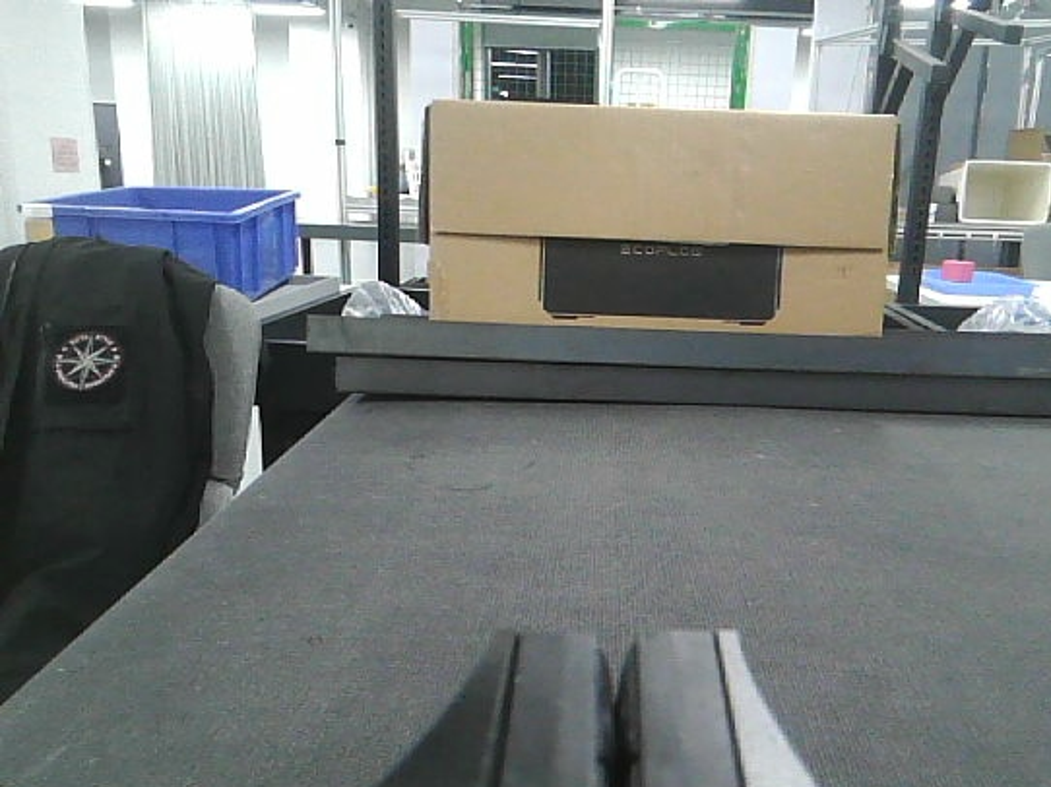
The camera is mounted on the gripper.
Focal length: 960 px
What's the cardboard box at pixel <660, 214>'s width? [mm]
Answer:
~207 mm
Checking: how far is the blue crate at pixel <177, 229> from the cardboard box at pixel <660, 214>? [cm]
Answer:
~81.7 cm
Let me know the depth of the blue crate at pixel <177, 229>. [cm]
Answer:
~139.1 cm
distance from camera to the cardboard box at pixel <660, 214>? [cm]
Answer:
~92.3 cm
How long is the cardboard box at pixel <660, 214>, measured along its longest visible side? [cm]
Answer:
~45.1 cm
